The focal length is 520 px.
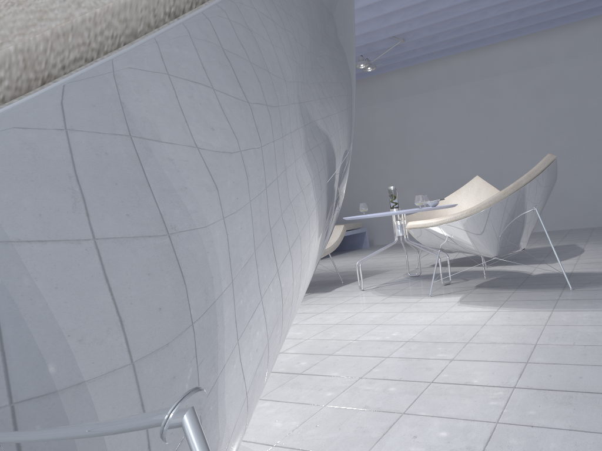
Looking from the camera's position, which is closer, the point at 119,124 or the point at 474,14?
the point at 119,124

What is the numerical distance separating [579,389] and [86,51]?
1.64 metres

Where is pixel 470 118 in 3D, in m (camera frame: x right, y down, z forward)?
(2.34, -1.48, 7.21)

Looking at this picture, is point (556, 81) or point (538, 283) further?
point (556, 81)

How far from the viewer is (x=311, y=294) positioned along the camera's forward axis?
3.85 metres

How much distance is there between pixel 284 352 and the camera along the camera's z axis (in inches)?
89.9

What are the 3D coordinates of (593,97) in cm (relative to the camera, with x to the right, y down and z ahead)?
(361, -158, 643)

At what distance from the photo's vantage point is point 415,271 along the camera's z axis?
14.5 ft

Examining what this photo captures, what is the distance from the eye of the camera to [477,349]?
197 cm

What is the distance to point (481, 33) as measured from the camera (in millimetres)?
6294

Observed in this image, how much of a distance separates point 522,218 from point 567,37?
4752 millimetres

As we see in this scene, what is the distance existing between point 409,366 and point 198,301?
67.3 inches

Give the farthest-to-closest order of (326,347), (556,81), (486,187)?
(556,81) → (486,187) → (326,347)

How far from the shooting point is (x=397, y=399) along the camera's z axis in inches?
61.5

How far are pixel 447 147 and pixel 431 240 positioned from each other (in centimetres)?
465

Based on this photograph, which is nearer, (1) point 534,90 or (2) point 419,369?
(2) point 419,369

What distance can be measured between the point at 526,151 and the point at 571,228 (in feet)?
3.76

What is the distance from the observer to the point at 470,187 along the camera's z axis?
15.7ft

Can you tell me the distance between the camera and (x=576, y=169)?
6588 millimetres

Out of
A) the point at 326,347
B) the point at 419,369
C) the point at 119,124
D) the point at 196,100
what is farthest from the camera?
the point at 326,347

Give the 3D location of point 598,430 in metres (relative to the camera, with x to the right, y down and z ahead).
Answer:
(0.69, 0.48, 1.21)

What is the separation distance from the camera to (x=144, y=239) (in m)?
0.23

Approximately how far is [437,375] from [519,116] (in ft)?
19.7
